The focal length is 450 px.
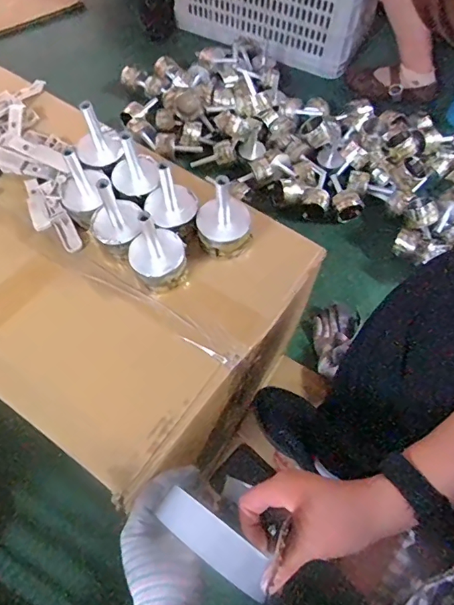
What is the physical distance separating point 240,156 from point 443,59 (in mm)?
574

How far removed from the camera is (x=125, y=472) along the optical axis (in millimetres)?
433

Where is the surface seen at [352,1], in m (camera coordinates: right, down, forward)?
(0.311, -0.749, 1.131)

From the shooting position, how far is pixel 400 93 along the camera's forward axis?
120.2 cm

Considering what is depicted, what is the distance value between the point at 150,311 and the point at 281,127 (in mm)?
774

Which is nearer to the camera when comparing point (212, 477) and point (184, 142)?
point (212, 477)

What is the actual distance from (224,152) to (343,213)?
0.305m

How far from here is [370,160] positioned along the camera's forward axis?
3.466ft

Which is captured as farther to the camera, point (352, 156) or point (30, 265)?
point (352, 156)

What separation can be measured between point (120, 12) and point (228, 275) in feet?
4.199

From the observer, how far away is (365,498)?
1.156 feet

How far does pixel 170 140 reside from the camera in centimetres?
106.0

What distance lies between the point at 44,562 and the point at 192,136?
904 millimetres

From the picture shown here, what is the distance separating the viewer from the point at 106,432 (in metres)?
0.455

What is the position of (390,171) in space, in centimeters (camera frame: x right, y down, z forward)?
(37.1, -29.7, 103.0)

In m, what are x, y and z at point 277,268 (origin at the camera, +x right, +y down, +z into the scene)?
(0.060, -0.040, 0.542)

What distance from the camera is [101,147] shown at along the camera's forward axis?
0.575 m

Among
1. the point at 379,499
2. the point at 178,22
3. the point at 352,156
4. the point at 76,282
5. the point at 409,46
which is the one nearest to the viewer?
the point at 379,499

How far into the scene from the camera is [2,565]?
0.695m

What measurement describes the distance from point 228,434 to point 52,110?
582 mm

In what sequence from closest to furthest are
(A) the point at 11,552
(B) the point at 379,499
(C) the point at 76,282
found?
(B) the point at 379,499
(C) the point at 76,282
(A) the point at 11,552

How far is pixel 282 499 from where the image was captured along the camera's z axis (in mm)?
373

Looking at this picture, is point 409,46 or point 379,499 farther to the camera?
point 409,46
